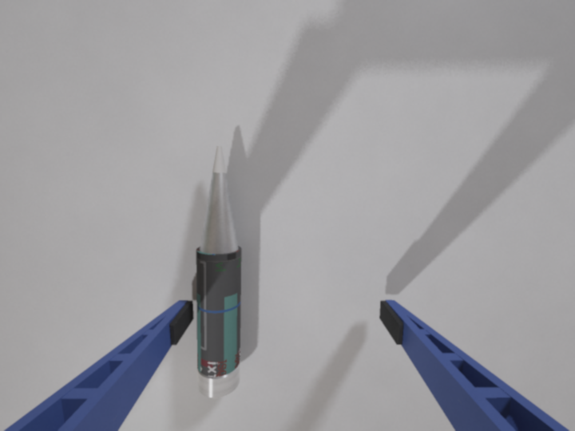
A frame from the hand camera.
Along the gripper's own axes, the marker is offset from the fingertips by 2.8 cm to the left, 1.4 cm up and 1.2 cm back.
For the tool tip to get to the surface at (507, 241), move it 10.6 cm to the right, 2.9 cm up and 1.0 cm forward.
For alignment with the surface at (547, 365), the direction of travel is right.
